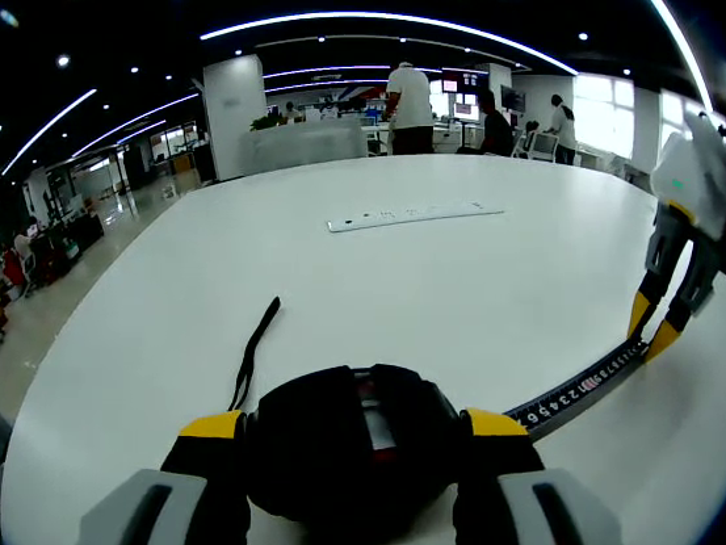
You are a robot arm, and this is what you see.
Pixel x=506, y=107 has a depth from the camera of 120.3 in.
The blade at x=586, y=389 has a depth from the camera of 5.2 in.
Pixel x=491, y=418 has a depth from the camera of 3.4 in.
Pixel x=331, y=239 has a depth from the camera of 14.3 in.
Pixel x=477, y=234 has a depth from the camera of 14.1 in.
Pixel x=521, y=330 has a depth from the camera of 7.9 in.
